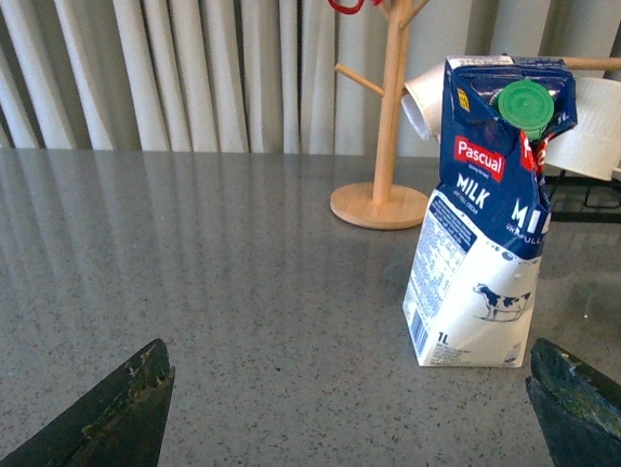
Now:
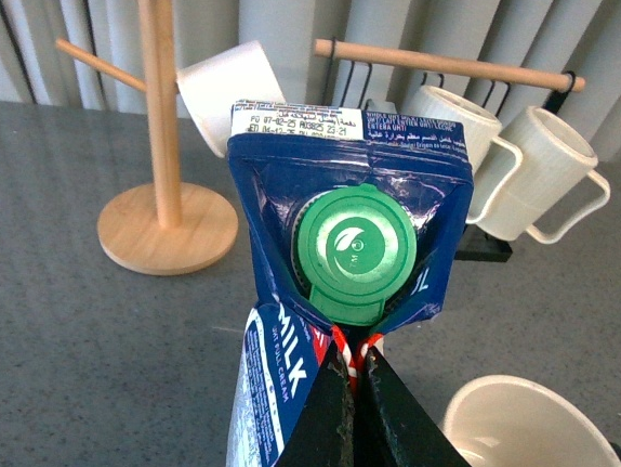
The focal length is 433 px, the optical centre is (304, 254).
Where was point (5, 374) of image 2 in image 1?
[308, 271]
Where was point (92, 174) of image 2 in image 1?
[309, 184]
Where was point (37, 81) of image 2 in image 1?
[257, 135]
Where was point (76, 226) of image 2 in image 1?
[313, 208]
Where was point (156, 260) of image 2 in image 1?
[381, 218]
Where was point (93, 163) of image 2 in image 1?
[306, 179]
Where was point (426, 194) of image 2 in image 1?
moved
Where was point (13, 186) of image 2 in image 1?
[261, 191]
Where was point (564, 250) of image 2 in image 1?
out of view
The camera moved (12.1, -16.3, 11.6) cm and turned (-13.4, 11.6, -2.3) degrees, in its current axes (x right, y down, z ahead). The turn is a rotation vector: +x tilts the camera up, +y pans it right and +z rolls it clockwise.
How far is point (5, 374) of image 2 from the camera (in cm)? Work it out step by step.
Match in image 1: (308, 271)
Lens distortion: small
Corrected for the turn = (308, 271) rotated by (13.4, -11.6, 2.3) degrees = (220, 166)
Shift in x = 220 − 5 = 215 px
Pixels from centre = 220 − 304 = -84 px
Depth = (focal length × move right − pixels from centre × move ahead) / shift = (433 × 12.1 − (-84) × 11.6) / 215 = (5239.3 − (-974.4)) / 215 = 6213.7 / 215 = 28.9 cm
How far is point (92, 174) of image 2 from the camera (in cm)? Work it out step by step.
Match in image 1: (309, 184)
Lens distortion: small
Corrected for the turn = (309, 184) rotated by (13.4, -11.6, 2.3) degrees = (222, 70)
Shift in x = 222 − 92 = 130 px
Pixels from centre = 222 − 304 = -82 px
Depth = (focal length × move right − pixels from centre × move ahead) / shift = (433 × 12.1 − (-82) × 11.6) / 130 = (5239.3 − (-951.2)) / 130 = 6190.5 / 130 = 47.6 cm
